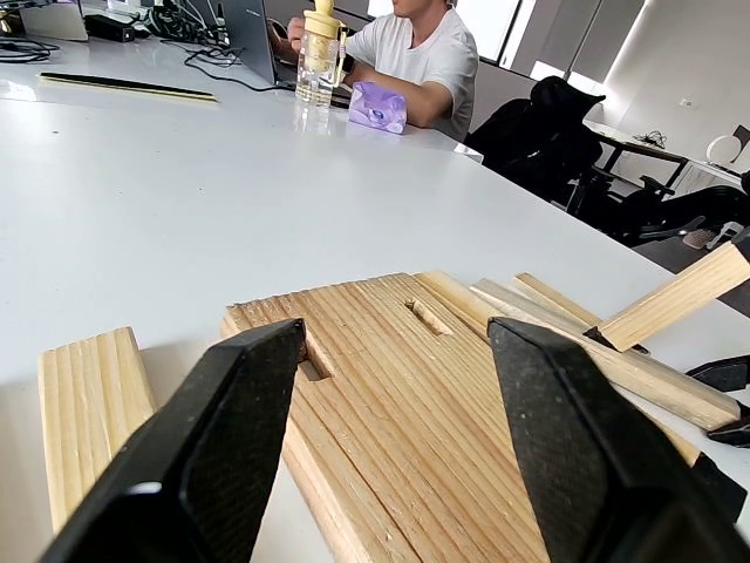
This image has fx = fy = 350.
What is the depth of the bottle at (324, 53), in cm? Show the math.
True size: about 7.3 cm
Endpoints: (301, 50), (338, 55)
Apparent size = sqrt((338 - 301)^2 + (55 - 50)^2) = 37 px
Distance = focal length * true size / apparent size = 350 * 7.3 / 37 = 69.1 cm
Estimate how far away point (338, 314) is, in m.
0.211
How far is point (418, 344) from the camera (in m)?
0.212
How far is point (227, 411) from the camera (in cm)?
6.1
